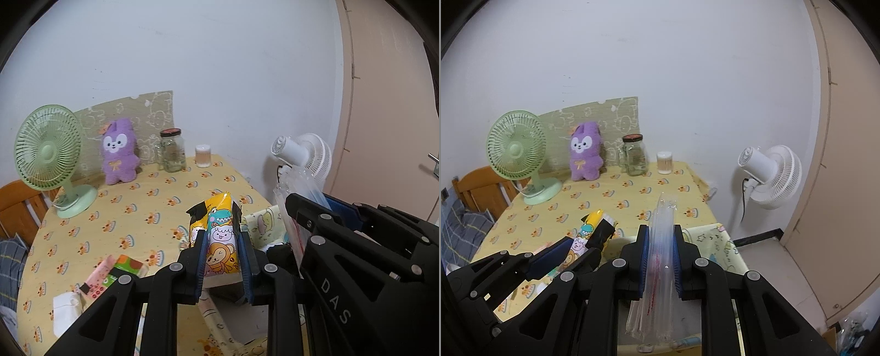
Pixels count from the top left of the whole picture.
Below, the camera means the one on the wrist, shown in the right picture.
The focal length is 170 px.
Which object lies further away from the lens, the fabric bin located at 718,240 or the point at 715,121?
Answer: point at 715,121
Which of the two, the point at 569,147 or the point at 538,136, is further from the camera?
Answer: point at 569,147
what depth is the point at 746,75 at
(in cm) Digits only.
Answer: 54.0
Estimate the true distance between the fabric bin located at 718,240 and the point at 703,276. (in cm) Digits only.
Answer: 18.0
